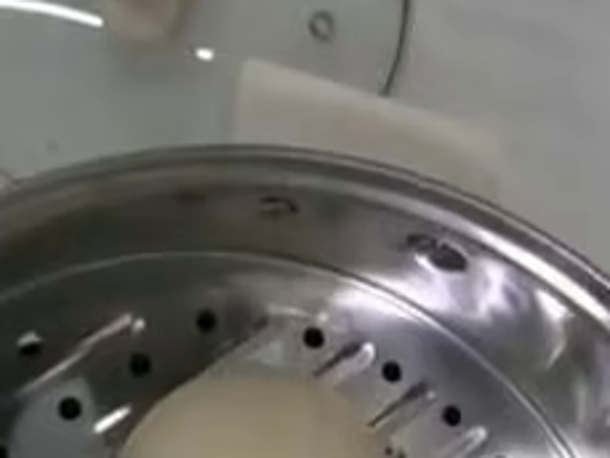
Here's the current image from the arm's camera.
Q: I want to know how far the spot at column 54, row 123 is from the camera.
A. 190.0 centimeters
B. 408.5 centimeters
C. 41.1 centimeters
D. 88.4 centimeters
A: C
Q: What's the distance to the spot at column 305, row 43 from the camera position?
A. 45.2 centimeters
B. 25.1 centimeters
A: A
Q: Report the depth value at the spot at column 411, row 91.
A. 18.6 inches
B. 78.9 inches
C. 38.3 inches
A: A
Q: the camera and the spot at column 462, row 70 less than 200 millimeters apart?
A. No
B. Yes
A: A
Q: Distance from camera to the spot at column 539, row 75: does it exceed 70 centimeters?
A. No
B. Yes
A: A
